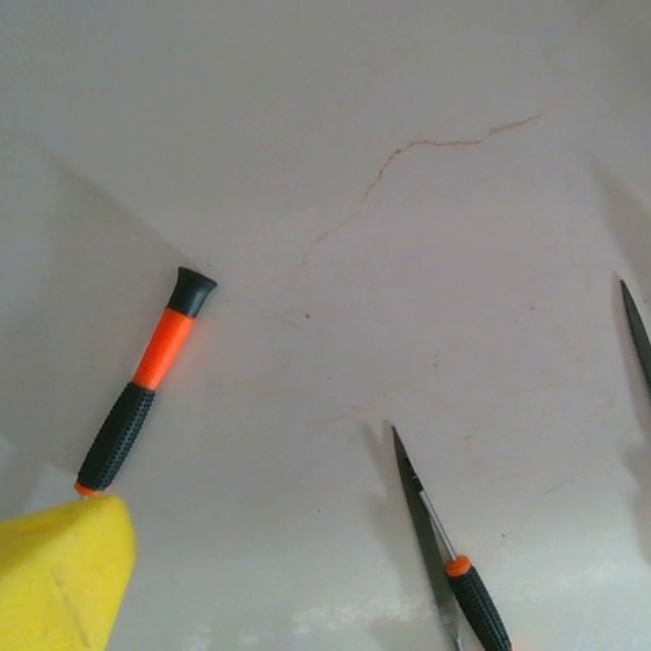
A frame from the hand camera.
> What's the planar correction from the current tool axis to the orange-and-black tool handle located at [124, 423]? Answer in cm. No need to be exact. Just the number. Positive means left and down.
[10, 5]
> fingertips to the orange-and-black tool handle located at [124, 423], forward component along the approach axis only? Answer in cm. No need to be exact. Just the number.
9
